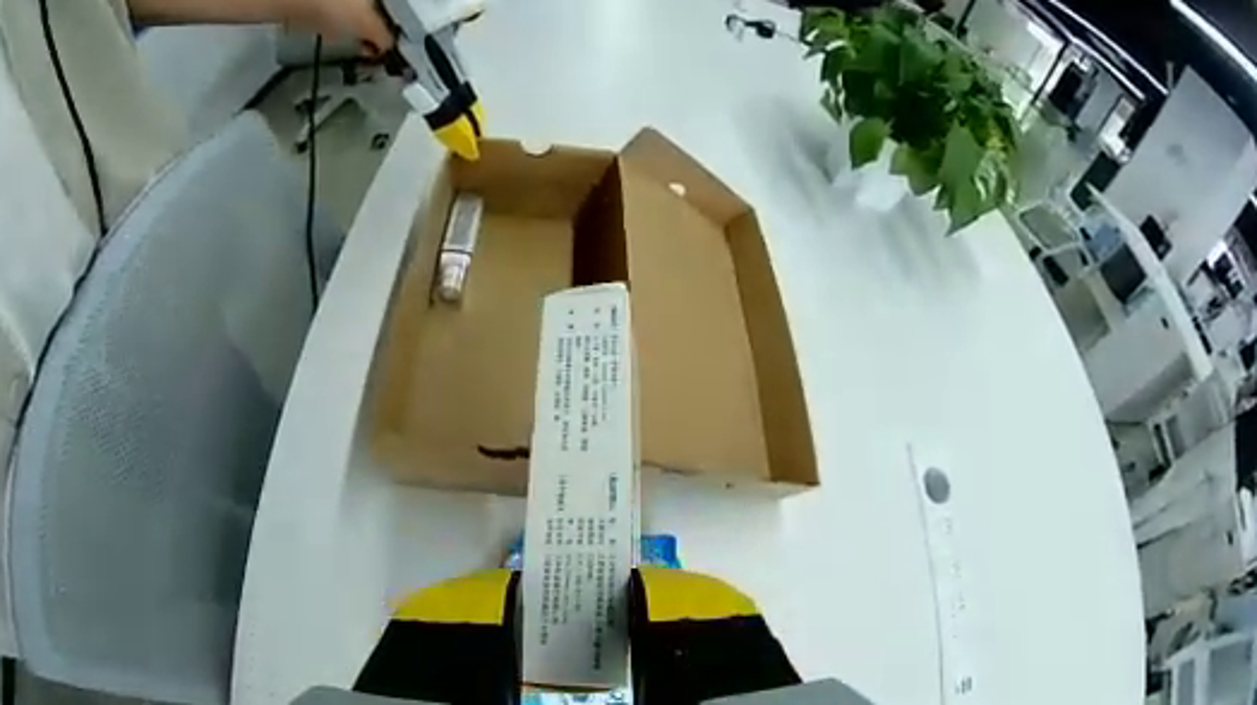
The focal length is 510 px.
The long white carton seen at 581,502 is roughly 2.8 cm across.
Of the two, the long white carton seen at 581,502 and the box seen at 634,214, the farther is the box.
